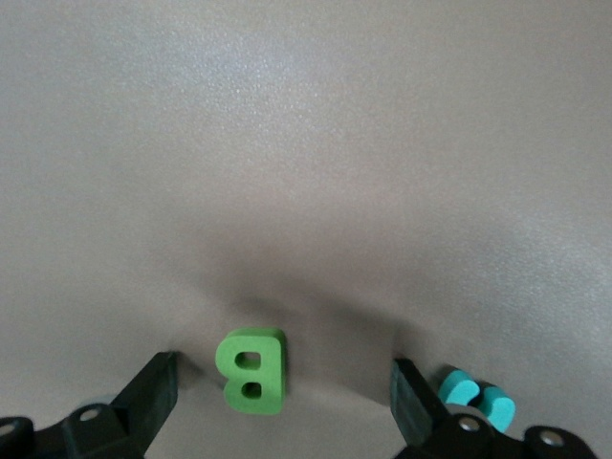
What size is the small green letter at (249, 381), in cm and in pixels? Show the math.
True span ≈ 3.2 cm
Edge pixels: (249, 412), (250, 328)
Span in pixels = √((250 − 249)² + (412 − 328)²) = 84 px
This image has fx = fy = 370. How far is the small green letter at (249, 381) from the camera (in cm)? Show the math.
Distance = focal length × true span ÷ span in pixels = 370 × 3.2 ÷ 84 = 14.1 cm
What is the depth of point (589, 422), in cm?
14.0
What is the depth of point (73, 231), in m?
0.141
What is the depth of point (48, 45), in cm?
13.2
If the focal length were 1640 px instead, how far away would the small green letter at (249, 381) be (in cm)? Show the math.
Distance = focal length × true span ÷ span in pixels = 1640 × 3.2 ÷ 84 = 62.5 cm
